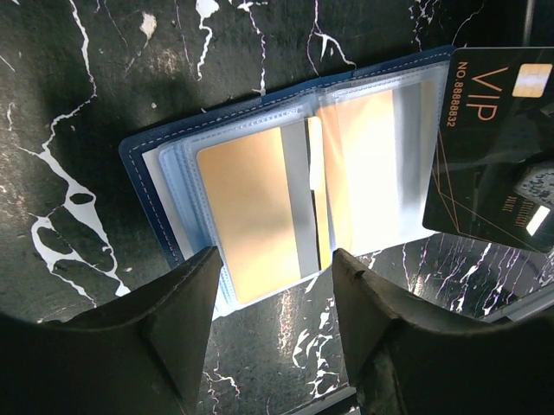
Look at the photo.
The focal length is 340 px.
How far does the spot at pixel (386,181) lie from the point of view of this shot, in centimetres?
16.8 cm
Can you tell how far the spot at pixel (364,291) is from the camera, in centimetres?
9.4 cm
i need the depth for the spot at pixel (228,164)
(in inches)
5.2 in
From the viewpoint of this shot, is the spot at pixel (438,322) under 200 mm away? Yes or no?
yes
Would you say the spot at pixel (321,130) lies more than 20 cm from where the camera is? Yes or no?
no
